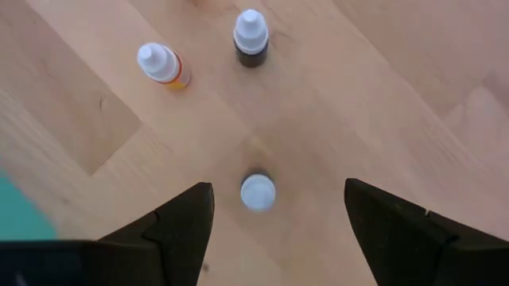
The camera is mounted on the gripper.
If the image were rotated 180 degrees, which side of the orange-labelled bottle near (163, 65) would the dark bottle near (250, 36) be on, left or right?
left
If the orange-labelled bottle near (163, 65) were slid straight up to the top edge of the photo, would it still be in the left half?
yes
